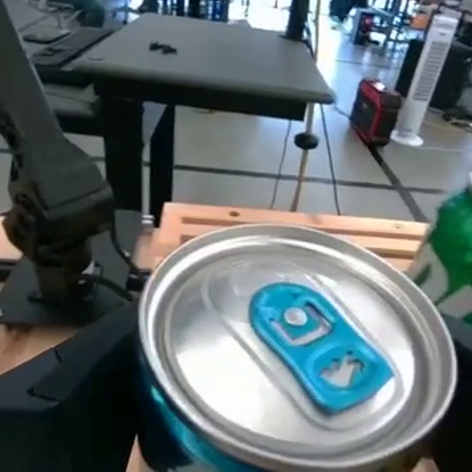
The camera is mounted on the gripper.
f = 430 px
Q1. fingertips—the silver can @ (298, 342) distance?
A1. 35mm away.

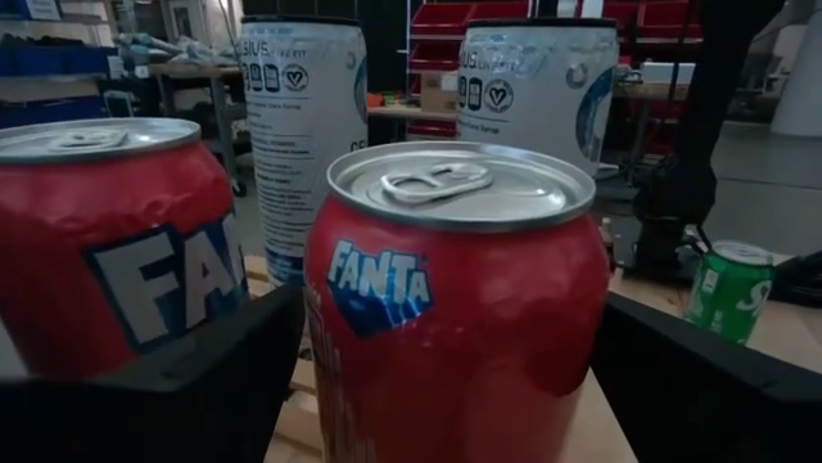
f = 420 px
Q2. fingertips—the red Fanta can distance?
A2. 42mm away.

